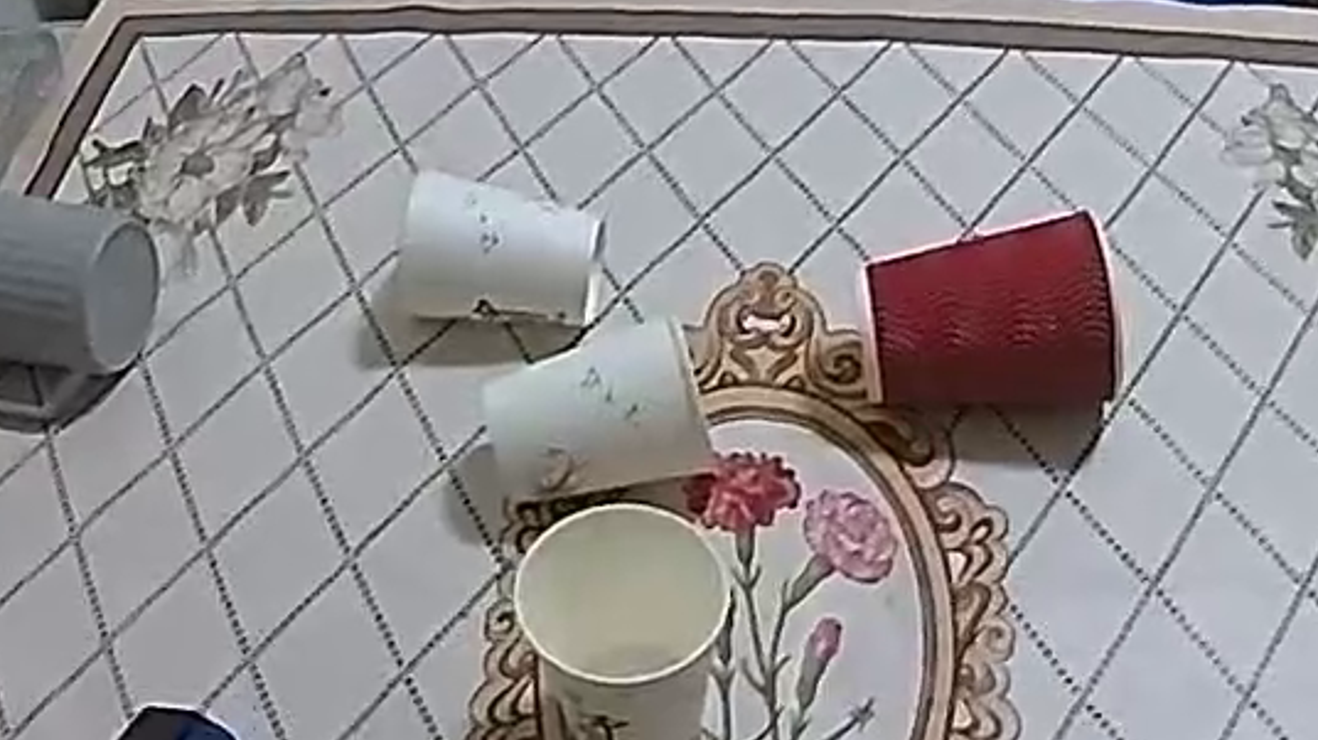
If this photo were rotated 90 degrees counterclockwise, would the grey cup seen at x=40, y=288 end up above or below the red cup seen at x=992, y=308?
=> below
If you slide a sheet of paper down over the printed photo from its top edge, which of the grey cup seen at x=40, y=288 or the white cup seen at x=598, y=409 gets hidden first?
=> the grey cup
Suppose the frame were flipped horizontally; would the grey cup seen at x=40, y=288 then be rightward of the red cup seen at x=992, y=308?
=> yes
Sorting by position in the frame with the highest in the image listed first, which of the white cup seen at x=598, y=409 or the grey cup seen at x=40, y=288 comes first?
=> the grey cup
